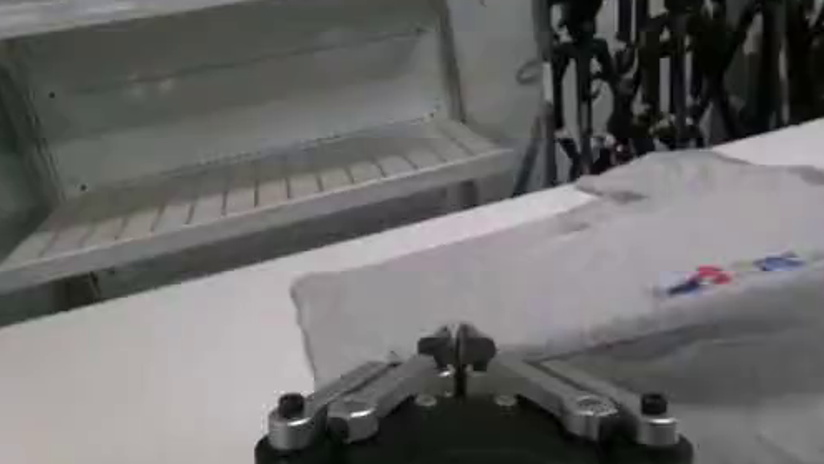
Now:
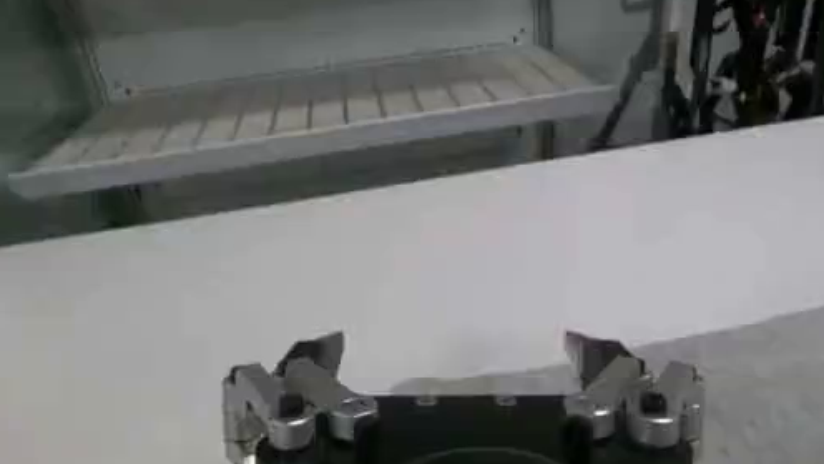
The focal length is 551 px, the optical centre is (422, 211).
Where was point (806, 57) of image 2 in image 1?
[670, 111]
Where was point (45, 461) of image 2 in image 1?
[91, 457]
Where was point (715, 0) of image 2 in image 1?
[589, 73]
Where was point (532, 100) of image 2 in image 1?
[449, 166]
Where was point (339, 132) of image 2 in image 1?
[284, 207]
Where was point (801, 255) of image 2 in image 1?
[620, 261]
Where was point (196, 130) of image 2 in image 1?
[154, 216]
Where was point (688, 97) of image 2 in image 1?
[579, 151]
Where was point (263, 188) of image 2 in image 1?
[215, 266]
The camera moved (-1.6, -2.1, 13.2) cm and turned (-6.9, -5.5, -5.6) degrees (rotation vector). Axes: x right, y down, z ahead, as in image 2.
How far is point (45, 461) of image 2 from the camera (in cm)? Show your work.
Same point in image 1: (91, 457)
Lens distortion: small
Corrected for the turn = (91, 457) rotated by (6.9, 5.5, 5.6) degrees = (154, 344)
Parallax in y = 344 - 461 = -117 px
Pixels from centre = 344 - 211 = 133 px
Depth = (focal length * move down - pixels from centre * move ahead) / parallax = (551 * (-2.1) - 133 * 13.2) / (-117) = (-1157.1 - 1755.6) / (-117) = -2912.7 / (-117) = 24.9 cm
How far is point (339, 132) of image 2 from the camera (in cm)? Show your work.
Same point in image 1: (284, 207)
Lens distortion: small
Corrected for the turn = (284, 207) rotated by (6.9, 5.5, 5.6) degrees = (342, 130)
Parallax in x = 342 - 339 = 3 px, too small to triangulate
Depth by eye ~ 80.8 cm
